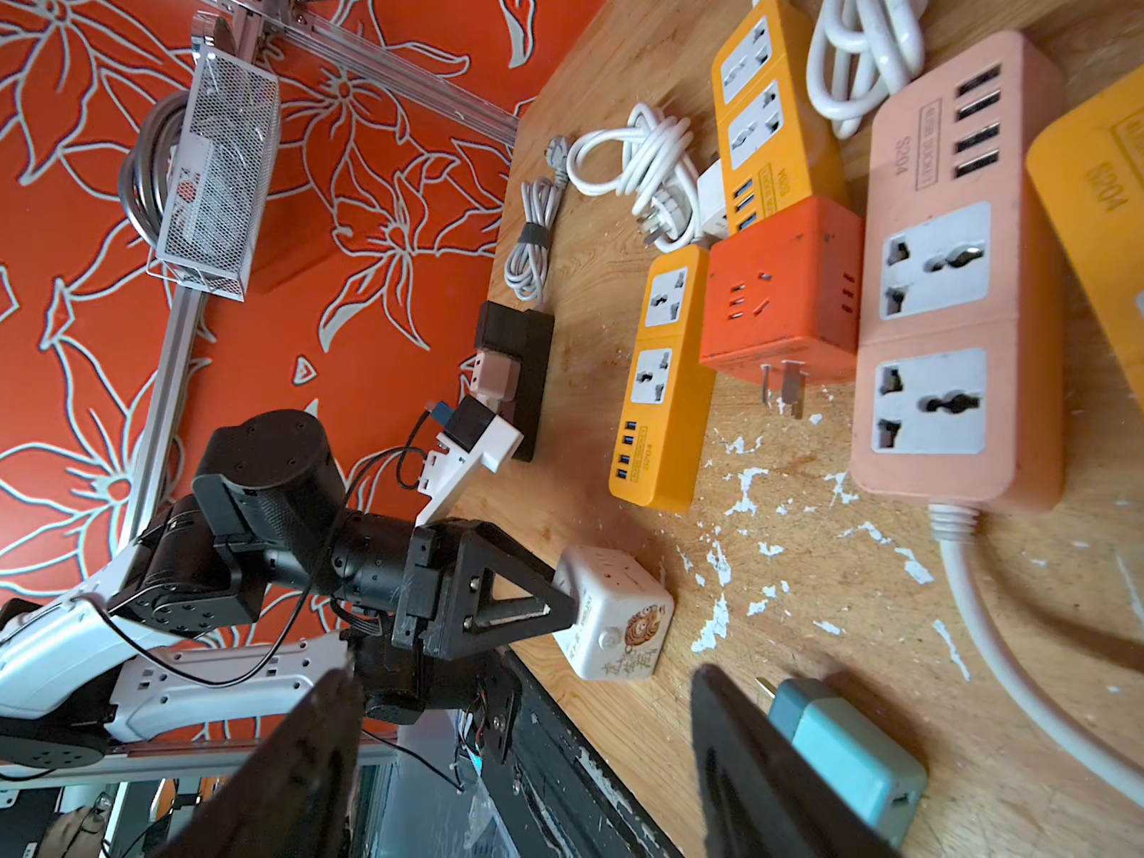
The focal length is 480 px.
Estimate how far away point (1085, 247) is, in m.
0.138
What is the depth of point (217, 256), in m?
0.625
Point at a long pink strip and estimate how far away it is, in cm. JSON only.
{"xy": [949, 297], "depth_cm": 16.7}
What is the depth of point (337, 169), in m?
0.773
